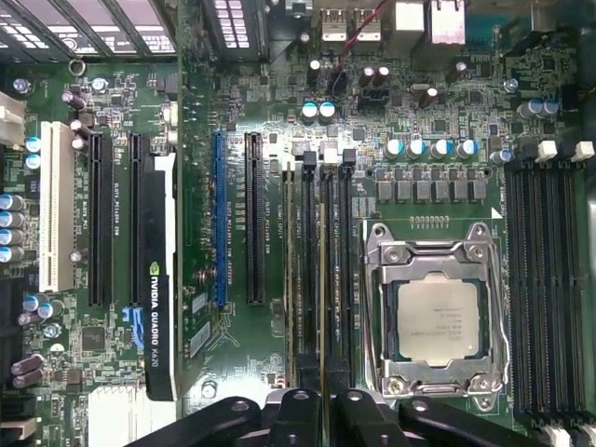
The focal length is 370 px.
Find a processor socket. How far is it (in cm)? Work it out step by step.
Location: (438, 321)
Opposite edges: (364, 317), (503, 317)
Span in pixels = 503 − 364 = 139 px
True span ≈ 7.5 cm
Depth = focal length × true span ÷ span in pixels = 370 × 7.5 ÷ 139 = 20.0 cm
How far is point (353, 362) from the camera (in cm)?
19.7
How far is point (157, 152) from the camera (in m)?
0.201
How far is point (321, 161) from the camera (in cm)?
19.9
